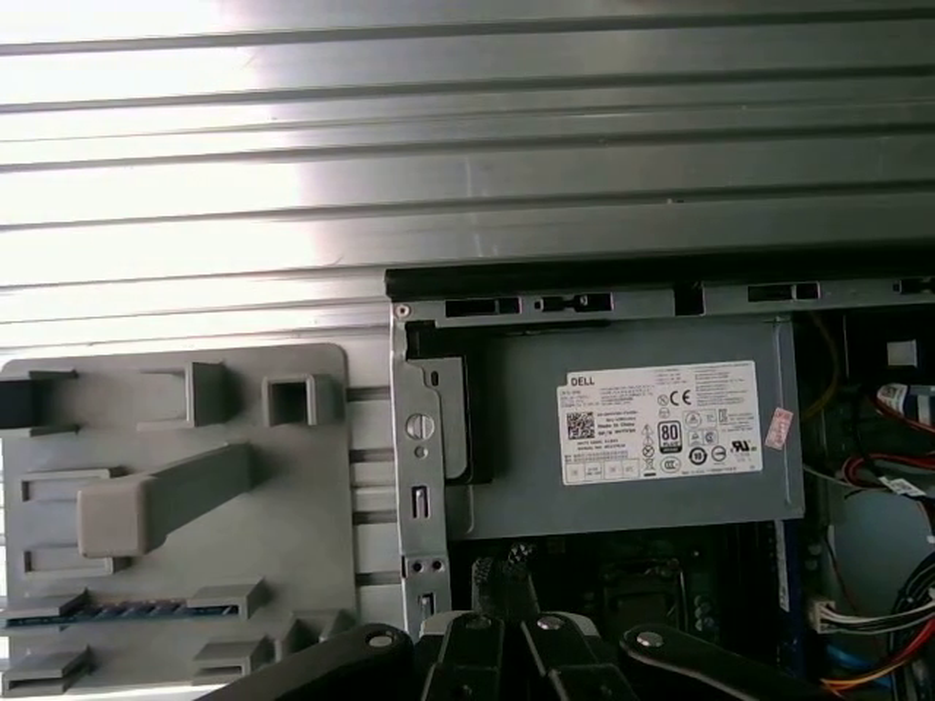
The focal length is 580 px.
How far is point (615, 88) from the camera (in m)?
0.383
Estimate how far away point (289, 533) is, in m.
0.366
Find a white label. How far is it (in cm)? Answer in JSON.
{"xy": [656, 421], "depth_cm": 22.0}
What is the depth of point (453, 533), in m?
0.217
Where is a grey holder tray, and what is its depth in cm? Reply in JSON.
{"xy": [314, 511], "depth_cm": 36.7}
